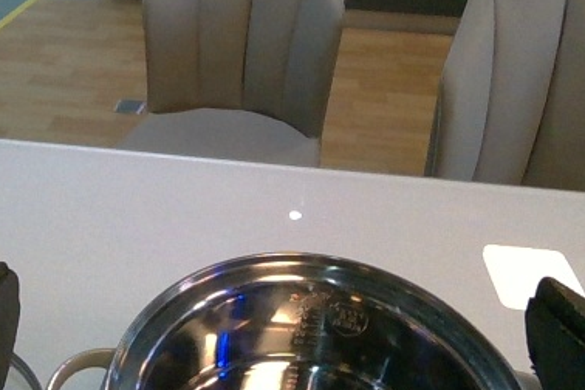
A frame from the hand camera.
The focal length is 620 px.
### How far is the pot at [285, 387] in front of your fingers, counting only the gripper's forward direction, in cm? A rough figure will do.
22 centimetres in the pointing direction.

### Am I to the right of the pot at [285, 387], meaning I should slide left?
Nope.

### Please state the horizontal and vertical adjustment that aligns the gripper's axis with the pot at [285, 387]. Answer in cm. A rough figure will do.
It's 4 centimetres right and 29 centimetres down.

